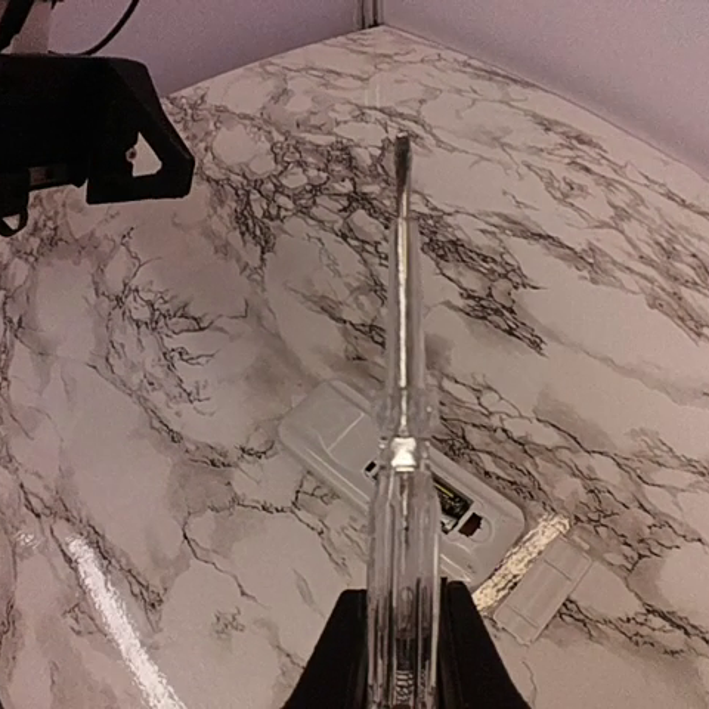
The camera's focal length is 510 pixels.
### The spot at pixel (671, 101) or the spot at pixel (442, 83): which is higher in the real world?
the spot at pixel (671, 101)

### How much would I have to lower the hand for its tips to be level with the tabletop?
0.14 meters

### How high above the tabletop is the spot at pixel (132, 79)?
0.18 meters

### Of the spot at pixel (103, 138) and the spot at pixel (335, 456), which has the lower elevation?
the spot at pixel (335, 456)

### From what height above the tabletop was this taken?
0.25 meters

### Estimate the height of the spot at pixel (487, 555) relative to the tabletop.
0.02 meters

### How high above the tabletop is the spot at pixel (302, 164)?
0.00 meters

